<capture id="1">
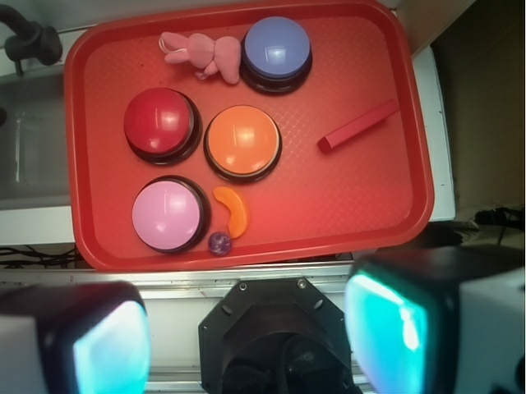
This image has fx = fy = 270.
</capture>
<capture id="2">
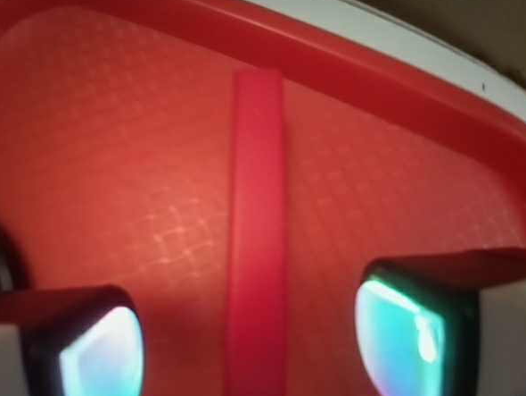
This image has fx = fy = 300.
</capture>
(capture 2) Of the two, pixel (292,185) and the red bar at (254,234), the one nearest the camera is the red bar at (254,234).
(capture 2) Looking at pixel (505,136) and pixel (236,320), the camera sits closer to pixel (236,320).
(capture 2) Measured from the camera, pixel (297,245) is 0.109 m away.
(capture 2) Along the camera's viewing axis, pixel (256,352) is 0.074 m out.
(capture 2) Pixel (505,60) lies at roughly 0.137 m from the camera.
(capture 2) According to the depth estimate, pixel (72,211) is 0.106 m from the camera.
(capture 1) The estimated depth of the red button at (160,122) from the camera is 0.283 m.
